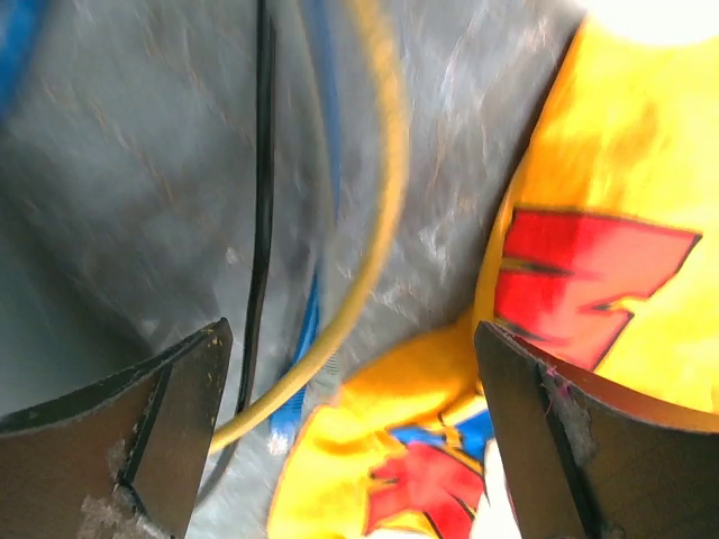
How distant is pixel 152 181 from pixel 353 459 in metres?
0.175

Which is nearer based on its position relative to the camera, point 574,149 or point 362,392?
point 574,149

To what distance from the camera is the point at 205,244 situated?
0.143 meters

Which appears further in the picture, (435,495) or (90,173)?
(435,495)

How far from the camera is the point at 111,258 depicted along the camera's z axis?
0.426 ft

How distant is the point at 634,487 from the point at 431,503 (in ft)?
0.708

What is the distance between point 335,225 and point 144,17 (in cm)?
8.6

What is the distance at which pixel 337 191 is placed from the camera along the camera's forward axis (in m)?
0.159

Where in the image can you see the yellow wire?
(389, 203)

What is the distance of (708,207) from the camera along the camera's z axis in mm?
156

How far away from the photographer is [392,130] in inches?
6.23

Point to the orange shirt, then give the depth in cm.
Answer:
[607,168], 16.3 cm

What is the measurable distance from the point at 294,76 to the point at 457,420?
6.15 inches

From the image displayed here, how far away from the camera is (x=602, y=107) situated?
16.8 centimetres

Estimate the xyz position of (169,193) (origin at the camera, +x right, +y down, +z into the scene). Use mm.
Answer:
(-56, -23, 130)

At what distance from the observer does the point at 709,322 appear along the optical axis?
0.550 ft

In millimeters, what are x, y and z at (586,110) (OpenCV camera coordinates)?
(89, -62, 169)

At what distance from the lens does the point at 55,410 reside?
7.7 centimetres

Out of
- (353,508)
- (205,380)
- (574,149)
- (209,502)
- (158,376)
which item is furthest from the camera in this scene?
(353,508)
